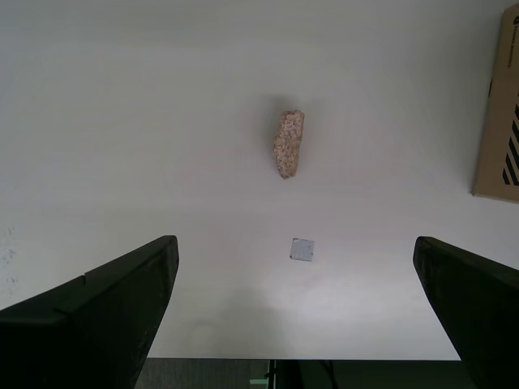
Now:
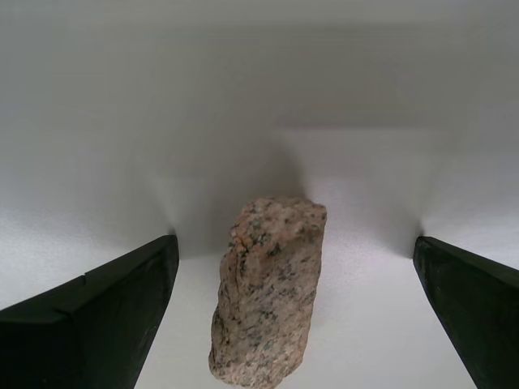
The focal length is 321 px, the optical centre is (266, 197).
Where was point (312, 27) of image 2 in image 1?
[302, 71]
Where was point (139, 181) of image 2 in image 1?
[247, 110]
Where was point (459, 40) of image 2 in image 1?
[341, 78]
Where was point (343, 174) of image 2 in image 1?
[309, 113]
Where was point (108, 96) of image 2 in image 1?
[243, 84]
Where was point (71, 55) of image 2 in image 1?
[235, 71]
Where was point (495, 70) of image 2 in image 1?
[351, 87]
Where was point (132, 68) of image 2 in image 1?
[252, 76]
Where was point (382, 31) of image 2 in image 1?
[320, 74]
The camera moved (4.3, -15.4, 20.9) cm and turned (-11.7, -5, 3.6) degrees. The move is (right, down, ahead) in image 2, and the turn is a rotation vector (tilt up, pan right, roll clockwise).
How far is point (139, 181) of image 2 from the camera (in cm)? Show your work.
Same point in image 1: (247, 110)
Lens distortion: small
With the camera's turn undone = (247, 110) rotated by (11.7, 5, -3.6) degrees = (267, 35)
Shift in y = 35 − 181 = -146 px
Pixels from centre = 35 − 197 = -162 px
Depth = (focal length × move down − pixels from centre × move ahead) ÷ shift = (321 × (-15.4) − (-162) × 20.9) ÷ (-146) = (-4943.4 − (-3385.8)) ÷ (-146) = -1557.6 ÷ (-146) = 10.7 cm
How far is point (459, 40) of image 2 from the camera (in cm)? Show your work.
Same point in image 1: (341, 78)
Lens distortion: small
With the camera's turn undone = (341, 78) rotated by (11.7, 5, -3.6) degrees = (370, -15)
Shift in x = 370 − 459 = -89 px
Pixels from centre = 370 − 266 = 104 px
Depth = (focal length × move right − pixels from centre × move ahead) ÷ shift = (321 × 4.3 − 104 × 20.9) ÷ (-89) = (1380.3 − 2173.6) ÷ (-89) = -793.3 ÷ (-89) = 8.9 cm
